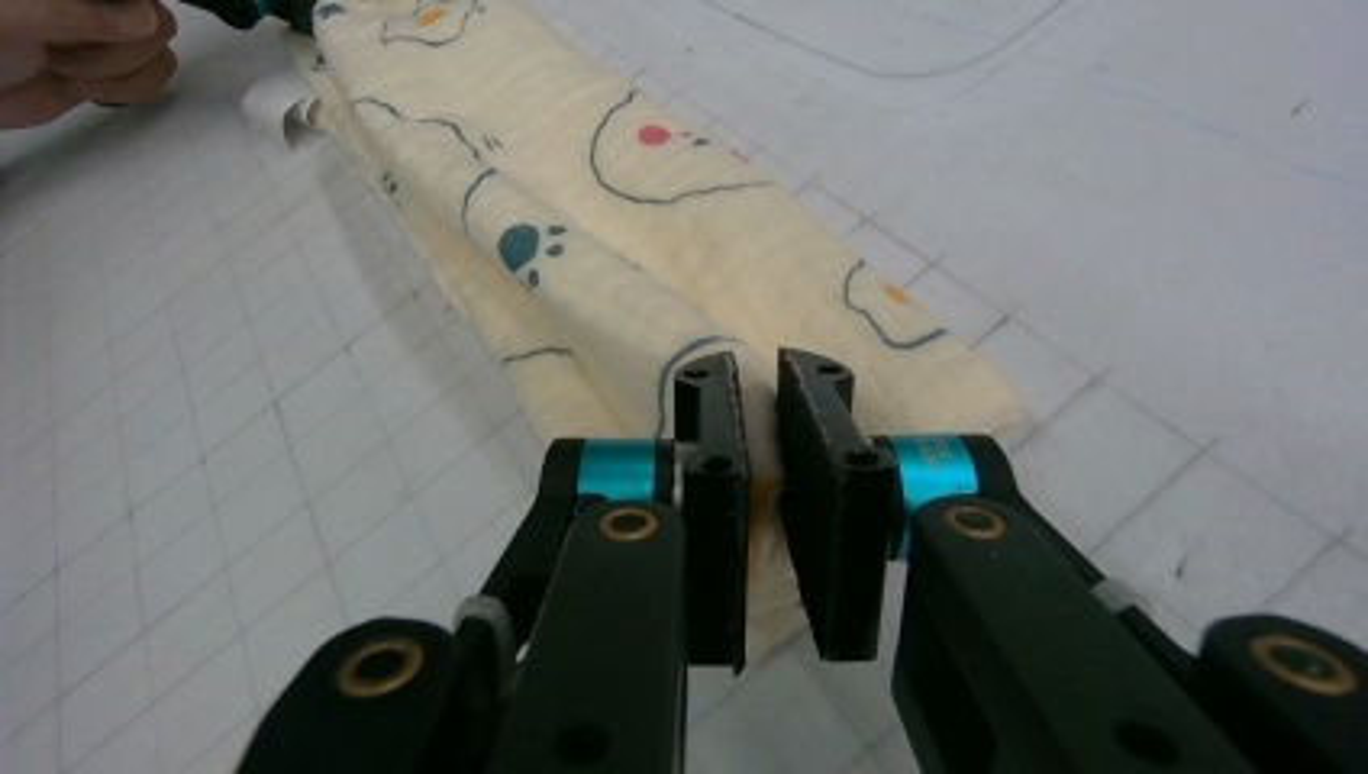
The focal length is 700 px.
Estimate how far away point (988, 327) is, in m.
0.134
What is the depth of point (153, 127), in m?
0.313
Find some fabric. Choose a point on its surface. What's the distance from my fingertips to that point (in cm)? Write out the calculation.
Where the fingertips would meet: at (738, 427), depth ~ 11.2 cm
Fabric: at (553, 243), depth ~ 16.1 cm
Ahead = object depth - fingertip depth = 16.1 - 11.2 = 4.9 cm
Right of the fingertips ~ -3.9 cm
Down from the fingertips ~ -3.9 cm
Total distance = sqrt(ahead**2 + right**2 + down**2) = sqrt(4.9**2 + (-3.9)**2 + (-3.9)**2) = 7.4 cm
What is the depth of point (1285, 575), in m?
0.100
